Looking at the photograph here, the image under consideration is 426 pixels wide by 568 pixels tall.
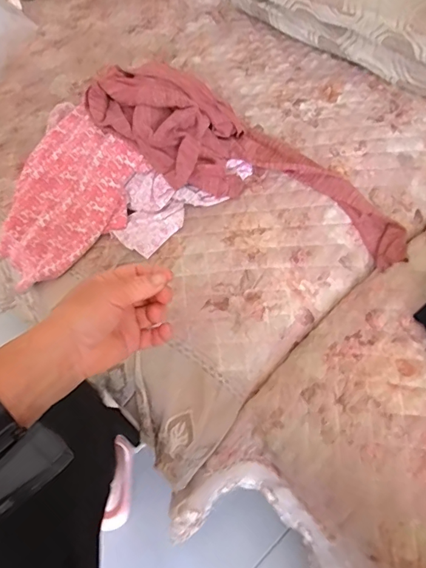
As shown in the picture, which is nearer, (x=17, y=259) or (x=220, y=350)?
(x=220, y=350)

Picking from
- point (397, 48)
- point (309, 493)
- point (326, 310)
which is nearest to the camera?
point (309, 493)

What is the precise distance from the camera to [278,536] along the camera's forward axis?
2.618 feet

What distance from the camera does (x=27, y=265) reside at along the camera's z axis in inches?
24.75

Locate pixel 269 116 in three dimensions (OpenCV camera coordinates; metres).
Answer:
(0.100, -0.299, 0.798)

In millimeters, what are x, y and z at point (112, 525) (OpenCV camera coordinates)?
(-178, 427, 790)

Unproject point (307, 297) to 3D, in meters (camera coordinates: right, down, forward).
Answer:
(0.127, 0.018, 0.599)

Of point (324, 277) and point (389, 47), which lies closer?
point (324, 277)

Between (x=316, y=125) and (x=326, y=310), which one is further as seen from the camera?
(x=316, y=125)

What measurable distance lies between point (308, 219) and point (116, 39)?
0.66 m

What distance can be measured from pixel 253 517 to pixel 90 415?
38.3 centimetres

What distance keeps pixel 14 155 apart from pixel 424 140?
0.70 metres

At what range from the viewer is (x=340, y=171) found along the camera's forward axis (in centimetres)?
70.6

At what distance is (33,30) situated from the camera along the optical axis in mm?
985

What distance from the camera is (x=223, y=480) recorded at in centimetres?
63.8

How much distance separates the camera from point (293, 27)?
3.088ft

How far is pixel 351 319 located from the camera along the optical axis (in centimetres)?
57.6

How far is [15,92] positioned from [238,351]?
682 millimetres

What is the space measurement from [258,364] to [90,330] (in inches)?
10.58

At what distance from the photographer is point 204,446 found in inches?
22.22

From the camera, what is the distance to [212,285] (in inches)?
23.14

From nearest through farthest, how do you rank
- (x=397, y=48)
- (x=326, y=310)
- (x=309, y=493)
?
(x=309, y=493), (x=326, y=310), (x=397, y=48)

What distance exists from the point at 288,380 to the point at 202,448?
0.459 feet
